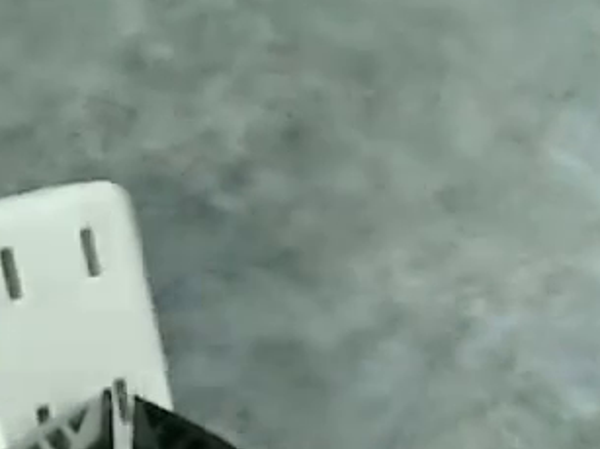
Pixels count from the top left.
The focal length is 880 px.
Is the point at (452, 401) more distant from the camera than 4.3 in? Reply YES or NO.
YES.
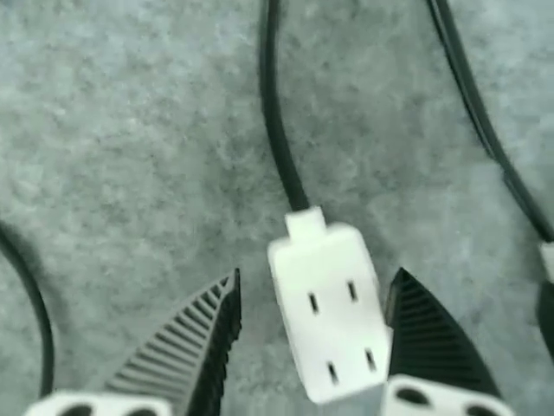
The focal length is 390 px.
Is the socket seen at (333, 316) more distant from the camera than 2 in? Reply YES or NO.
YES.
